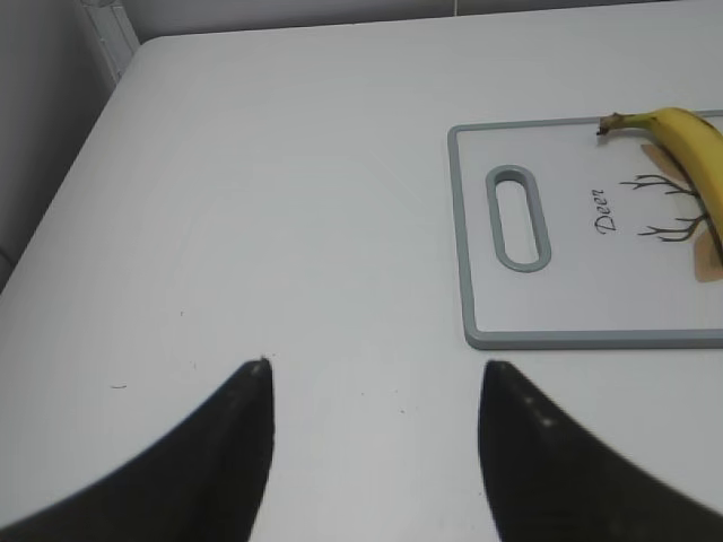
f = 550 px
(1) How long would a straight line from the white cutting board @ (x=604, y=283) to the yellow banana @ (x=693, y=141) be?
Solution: About 14.2 centimeters.
